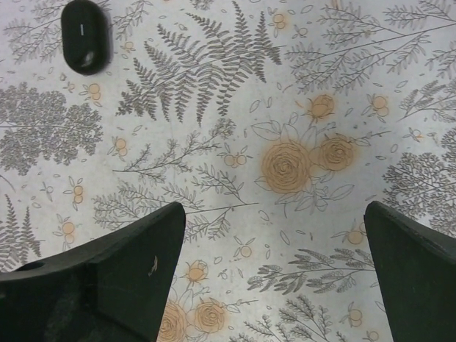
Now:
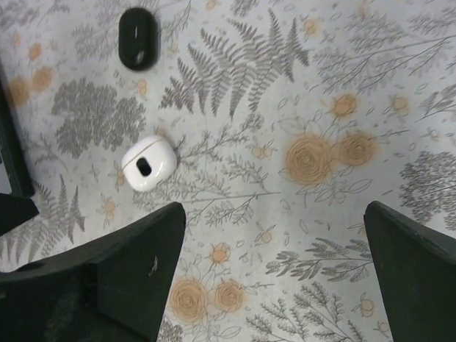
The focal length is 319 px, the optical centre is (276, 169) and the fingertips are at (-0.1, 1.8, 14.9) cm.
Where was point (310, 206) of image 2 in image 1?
[291, 216]
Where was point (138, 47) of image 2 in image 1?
[86, 46]
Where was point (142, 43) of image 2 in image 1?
[91, 41]
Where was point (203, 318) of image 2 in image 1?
[183, 341]
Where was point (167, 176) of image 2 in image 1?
[131, 191]
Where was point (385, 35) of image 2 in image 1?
[361, 29]
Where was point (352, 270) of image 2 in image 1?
[338, 280]
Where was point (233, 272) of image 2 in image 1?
[213, 290]
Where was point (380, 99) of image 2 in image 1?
[358, 99]
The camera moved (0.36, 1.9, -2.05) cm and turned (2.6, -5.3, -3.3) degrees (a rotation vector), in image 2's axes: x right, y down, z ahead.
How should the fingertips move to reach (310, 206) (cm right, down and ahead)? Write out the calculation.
Same point in image 1: (291, 216)
Lens distortion: small
Without the rotation = (291, 216) rotated by (-2.6, 5.3, 3.3) degrees = (318, 233)
Parallax in y = 233 - 206 = 27 px
Pixels from centre = 233 - 169 = 64 px
Depth = (focal length × move down - pixels from centre × move ahead) / parallax = (319 × 1.9 - 64 × (-2.05)) / 27 = (606.1 - (-131.2)) / 27 = 737.3 / 27 = 27.3 cm
Right of the camera = (x - centre x) × depth / focal length = (310 - 276) × 27.3 / 319 = 2.9 cm
Down from the camera = (y - centre y) × depth / focal length = (206 - 169) × 27.3 / 319 = 3.2 cm
From the fingertips = (right, down, depth) - fingertips = (2.9, 3.2, 27.3) - (-0.1, 1.8, 14.9) = (3.0, 1.4, 12.4) cm
Would closing now pinch that exact spot? no
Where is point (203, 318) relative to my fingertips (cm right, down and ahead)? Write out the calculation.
Same point in image 1: (183, 341)
Lens distortion: small
Without the rotation = (183, 341) rotated by (-2.6, 5.3, 3.3) degrees = (202, 351)
Parallax in y = 351 - 318 = 33 px
Pixels from centre = 351 - 169 = 182 px
Depth = (focal length × move down - pixels from centre × move ahead) / parallax = (319 × 1.9 - 182 × (-2.05)) / 33 = (606.1 - (-373.1)) / 33 = 979.2 / 33 = 29.7 cm
Right of the camera ≈ -6.9 cm
Down from the camera ≈ 14.0 cm
From the fingertips = (right, down, depth) - fingertips = (-6.9, 14.0, 29.7) - (-0.1, 1.8, 14.9) = (-6.8, 12.2, 14.8) cm
Would closing now pinch that exact spot? no
